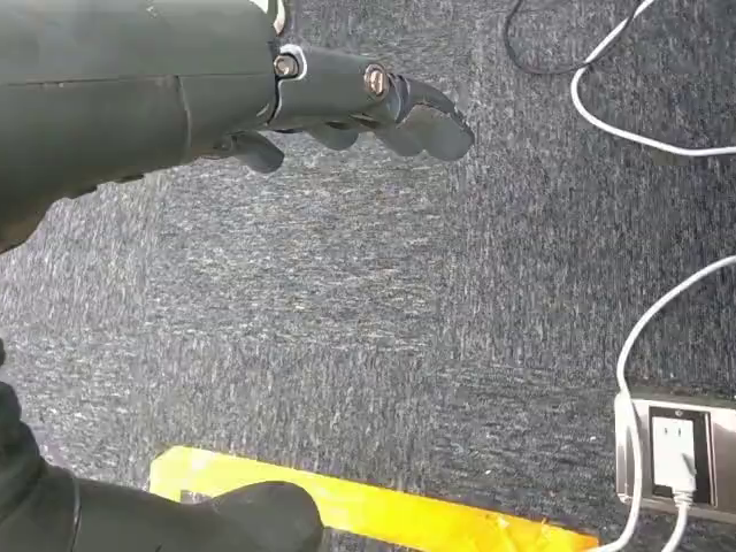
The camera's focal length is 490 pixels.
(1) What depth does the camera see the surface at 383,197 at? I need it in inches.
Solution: 24.1 inches
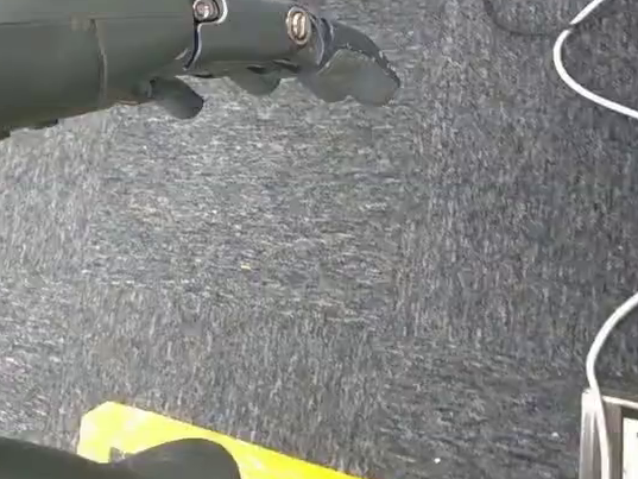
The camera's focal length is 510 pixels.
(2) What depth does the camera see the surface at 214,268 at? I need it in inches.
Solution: 24.2 inches
